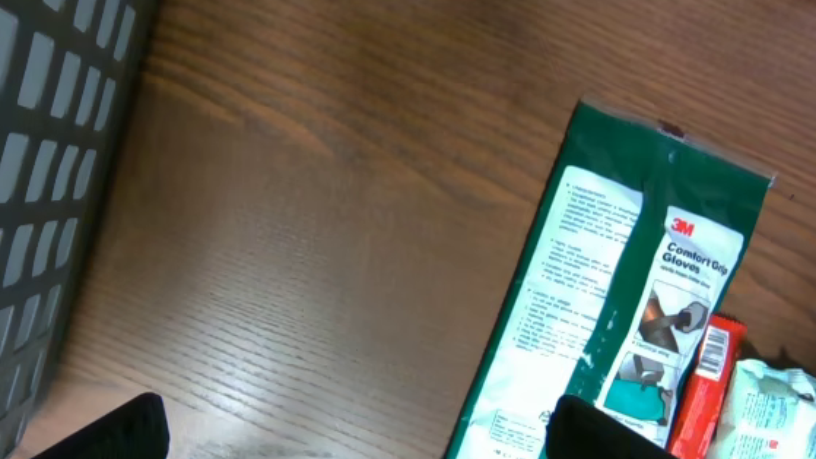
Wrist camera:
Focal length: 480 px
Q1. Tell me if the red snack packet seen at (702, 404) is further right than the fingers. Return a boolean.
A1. true

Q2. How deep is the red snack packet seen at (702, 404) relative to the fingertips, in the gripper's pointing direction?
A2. 6.3 inches

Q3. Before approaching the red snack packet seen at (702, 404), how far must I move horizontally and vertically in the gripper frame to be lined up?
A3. right by 8.9 inches, then down by 5.8 inches

